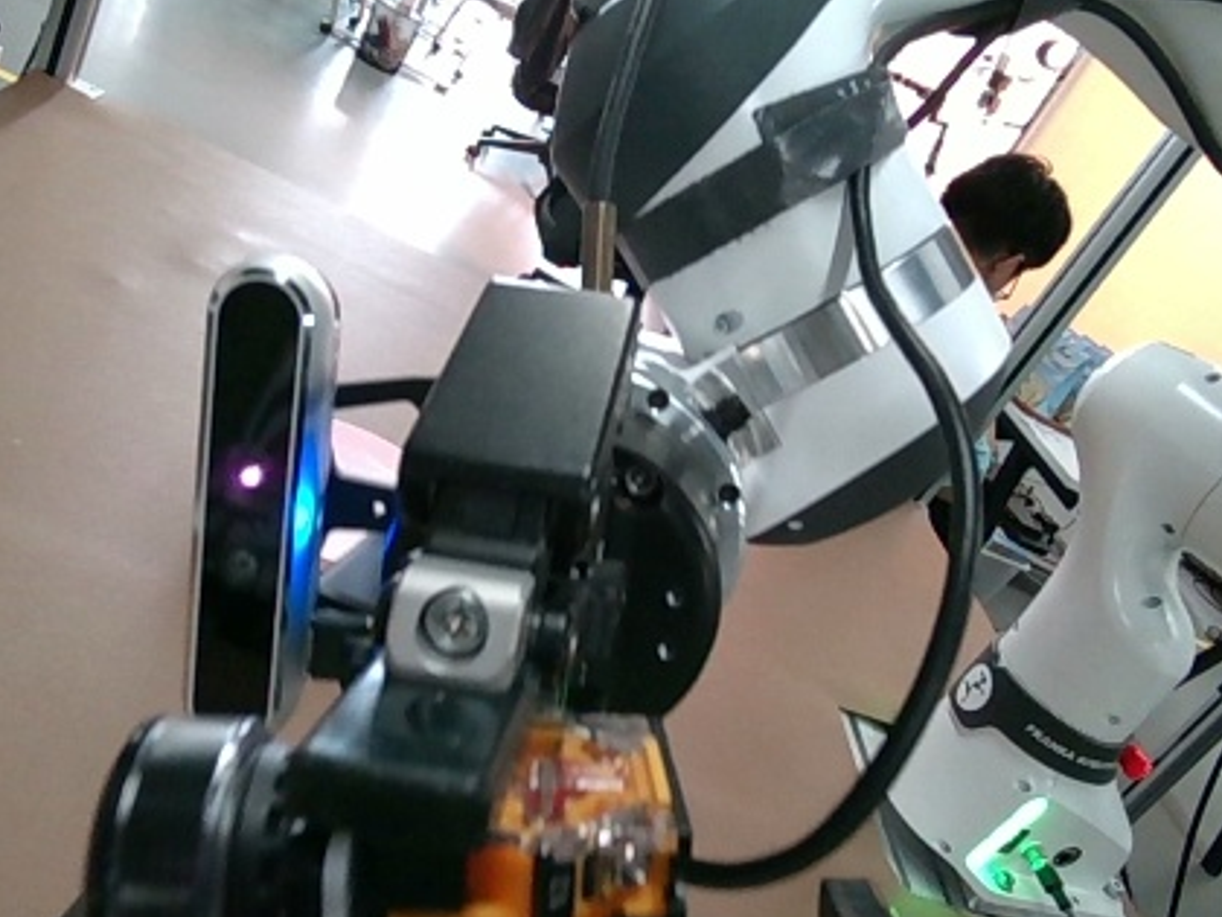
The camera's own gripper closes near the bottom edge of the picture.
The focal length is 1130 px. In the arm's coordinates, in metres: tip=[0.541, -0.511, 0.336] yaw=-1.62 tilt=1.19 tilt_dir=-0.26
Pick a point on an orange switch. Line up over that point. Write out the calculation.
Orange switch: pixel (548, 886)
Going straight down, the gripper lands at: (490, 905)
Offset right in the image ≈ 0.000 m
Offset up in the image ≈ -0.012 m
Image right, in the arm's axes = (cos(yaw), sin(yaw)) = (cos(-1.62), sin(-1.62)) = (-0.049, -0.999)
Image up, in the arm's axes = (-sin(yaw), cos(yaw)) = (0.999, -0.049)
Move = offset right × image right + offset up × image up = 0.000 × (-0.049, -0.999) + (-0.012) × (0.999, -0.049) = (-0.012, 0.001) m
Target = tip + move = (0.541, -0.511) + (-0.012, 0.001) = (0.529, -0.510) m
Distance to move = √((-0.012)² + 0.001²) = 0.012 m
Lined up to begin with (within 0.02 m)? 0.012 < 0.02, so yes
